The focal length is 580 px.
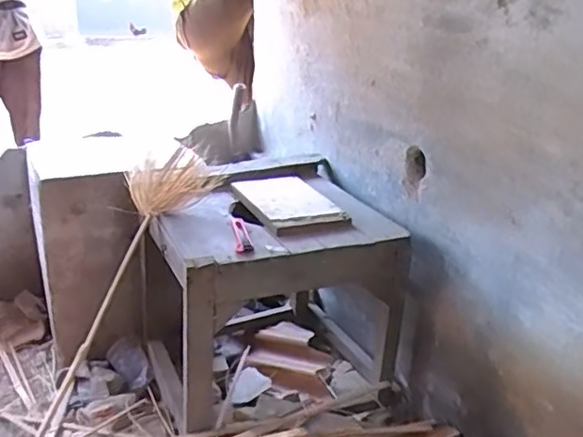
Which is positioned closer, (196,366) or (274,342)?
(196,366)

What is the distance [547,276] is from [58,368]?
3.690 ft

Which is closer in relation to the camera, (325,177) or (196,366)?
(196,366)

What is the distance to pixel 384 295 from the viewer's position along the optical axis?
1.139 meters

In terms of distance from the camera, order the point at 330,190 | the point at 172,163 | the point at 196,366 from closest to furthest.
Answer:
the point at 196,366, the point at 172,163, the point at 330,190

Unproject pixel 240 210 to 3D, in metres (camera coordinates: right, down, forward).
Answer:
(-0.108, -0.016, 1.227)

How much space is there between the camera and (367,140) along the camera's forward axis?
126.6cm

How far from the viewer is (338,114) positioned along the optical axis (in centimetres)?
135.3

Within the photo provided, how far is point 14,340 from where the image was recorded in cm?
160.6

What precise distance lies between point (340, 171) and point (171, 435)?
0.681m

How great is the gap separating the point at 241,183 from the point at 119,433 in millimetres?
568

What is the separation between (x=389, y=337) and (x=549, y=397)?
1.065 feet

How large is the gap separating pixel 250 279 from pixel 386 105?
456mm

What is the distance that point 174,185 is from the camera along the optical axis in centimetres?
118.7

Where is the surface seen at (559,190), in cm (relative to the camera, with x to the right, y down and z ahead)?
(38.7, -4.1, 84.9)

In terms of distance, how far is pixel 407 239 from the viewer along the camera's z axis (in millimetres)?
1102

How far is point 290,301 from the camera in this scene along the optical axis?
1583 millimetres

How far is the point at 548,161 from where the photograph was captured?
0.858m

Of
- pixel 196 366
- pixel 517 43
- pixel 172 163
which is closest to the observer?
pixel 517 43

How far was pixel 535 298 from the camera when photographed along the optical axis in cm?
92.5

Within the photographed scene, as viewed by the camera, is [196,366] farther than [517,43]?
Yes

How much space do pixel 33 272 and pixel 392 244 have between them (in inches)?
44.19

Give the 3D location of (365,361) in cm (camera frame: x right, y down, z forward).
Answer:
(17.9, 34.5, 143.5)
